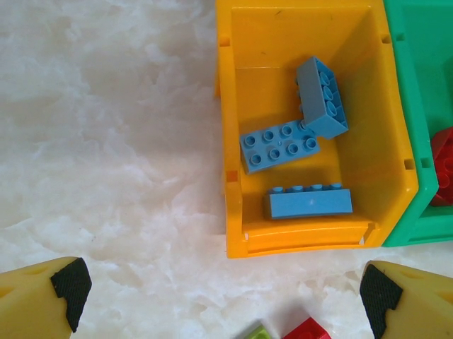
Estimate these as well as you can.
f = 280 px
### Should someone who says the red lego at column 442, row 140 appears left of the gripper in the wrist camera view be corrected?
yes

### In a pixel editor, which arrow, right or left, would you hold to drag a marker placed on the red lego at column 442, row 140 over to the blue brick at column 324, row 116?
left

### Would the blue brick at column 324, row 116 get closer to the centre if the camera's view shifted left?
no

